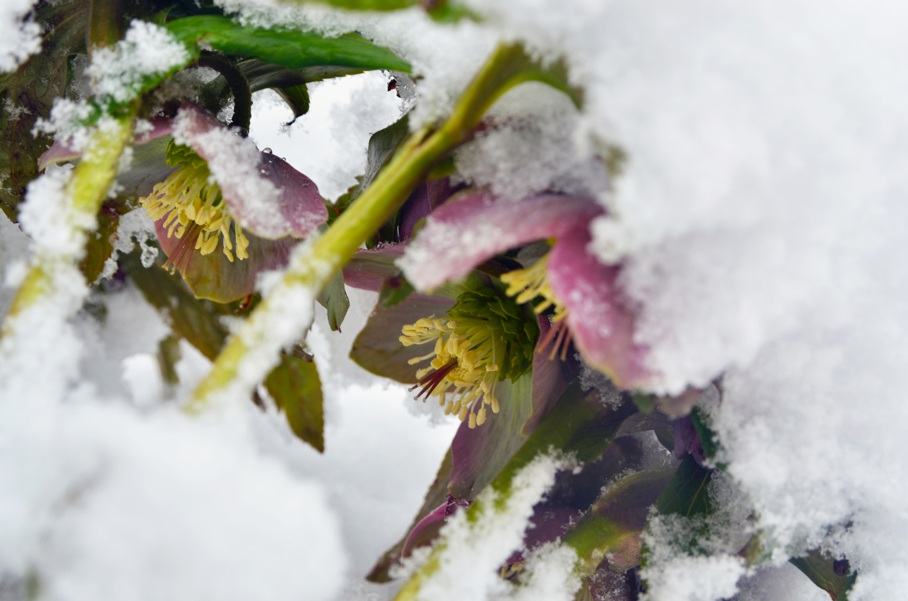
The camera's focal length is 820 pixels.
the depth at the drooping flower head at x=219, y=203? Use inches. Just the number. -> 7.3
